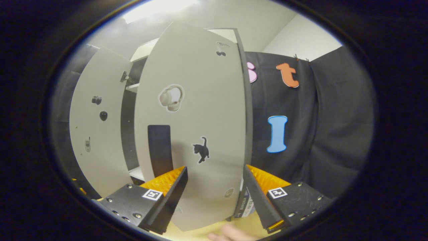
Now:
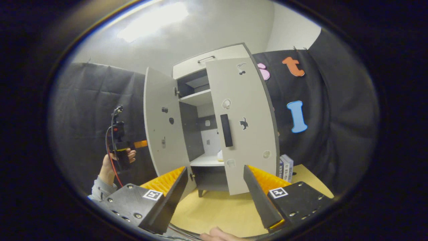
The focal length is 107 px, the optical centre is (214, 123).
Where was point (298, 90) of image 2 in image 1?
[286, 103]
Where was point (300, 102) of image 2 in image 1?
[285, 118]
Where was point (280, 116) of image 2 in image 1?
[257, 131]
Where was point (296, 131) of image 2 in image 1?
[272, 150]
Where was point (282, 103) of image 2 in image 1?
[263, 115]
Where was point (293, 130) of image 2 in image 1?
[269, 149]
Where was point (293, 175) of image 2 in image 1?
hidden
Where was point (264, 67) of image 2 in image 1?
[252, 68]
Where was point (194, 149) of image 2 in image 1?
[136, 156]
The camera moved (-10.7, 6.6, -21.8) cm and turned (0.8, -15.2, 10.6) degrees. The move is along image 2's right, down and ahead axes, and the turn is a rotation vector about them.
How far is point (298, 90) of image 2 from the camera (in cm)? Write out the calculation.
In image 1: (286, 103)
Lens distortion: too large to triangulate
Depth ~ 76.3 cm
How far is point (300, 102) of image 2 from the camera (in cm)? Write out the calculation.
In image 1: (285, 118)
Lens distortion: too large to triangulate
Depth ~ 76.9 cm
